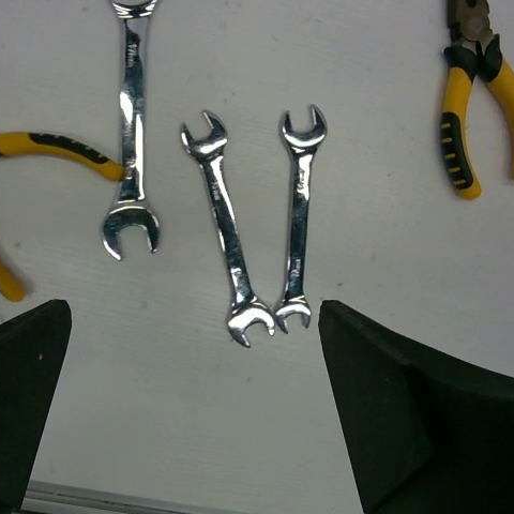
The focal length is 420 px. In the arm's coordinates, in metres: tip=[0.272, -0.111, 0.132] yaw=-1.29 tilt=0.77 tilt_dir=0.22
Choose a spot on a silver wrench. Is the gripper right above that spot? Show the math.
Silver wrench: pixel (247, 311)
Where the gripper would land: (191, 265)
Offset right in the picture ~ 0.039 m
Offset up in the picture ~ -0.032 m
Picture right, in the arm's axes = (cos(yaw), sin(yaw)) = (cos(-1.29), sin(-1.29)) = (0.277, -0.961)
Picture up, in the arm's axes = (-sin(yaw), cos(yaw)) = (0.961, 0.277)
Move = offset right * picture right + offset up * picture up = 0.039 * (0.277, -0.961) + (-0.032) * (0.961, 0.277) = (-0.020, -0.046) m
Goal = tip + move = (0.272, -0.111) + (-0.020, -0.046) = (0.252, -0.157) m
Length of the move = sqrt((-0.020)**2 + (-0.046)**2) = 0.050 m
Lined up (within 0.02 m)? 0.050 >= 0.02, so no
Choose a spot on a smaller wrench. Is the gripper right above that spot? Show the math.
Smaller wrench: pixel (303, 145)
Where the gripper would land: (191, 265)
Offset right in the picture ~ 0.073 m
Offset up in the picture ~ 0.078 m
Picture right, in the arm's axes = (cos(yaw), sin(yaw)) = (cos(-1.29), sin(-1.29)) = (0.277, -0.961)
Picture up, in the arm's axes = (-sin(yaw), cos(yaw)) = (0.961, 0.277)
Move = offset right * picture right + offset up * picture up = 0.073 * (0.277, -0.961) + 0.078 * (0.961, 0.277) = (0.095, -0.049) m
Goal = tip + move = (0.272, -0.111) + (0.095, -0.049) = (0.367, -0.160) m
Length of the move = sqrt(0.095**2 + (-0.049)**2) = 0.107 m
Lined up (within 0.02 m)? 0.107 >= 0.02, so no
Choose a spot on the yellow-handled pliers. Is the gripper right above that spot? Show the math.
Yellow-handled pliers: pixel (474, 54)
Where the gripper would land: (191, 265)
Offset right in the picture ~ 0.178 m
Offset up in the picture ~ 0.132 m
Picture right, in the arm's axes = (cos(yaw), sin(yaw)) = (cos(-1.29), sin(-1.29)) = (0.277, -0.961)
Picture up, in the arm's axes = (-sin(yaw), cos(yaw)) = (0.961, 0.277)
Move = offset right * picture right + offset up * picture up = 0.178 * (0.277, -0.961) + 0.132 * (0.961, 0.277) = (0.176, -0.134) m
Goal = tip + move = (0.272, -0.111) + (0.176, -0.134) = (0.448, -0.245) m
Length of the move = sqrt(0.176**2 + (-0.134)**2) = 0.221 m
Lined up (within 0.02 m)? 0.221 >= 0.02, so no
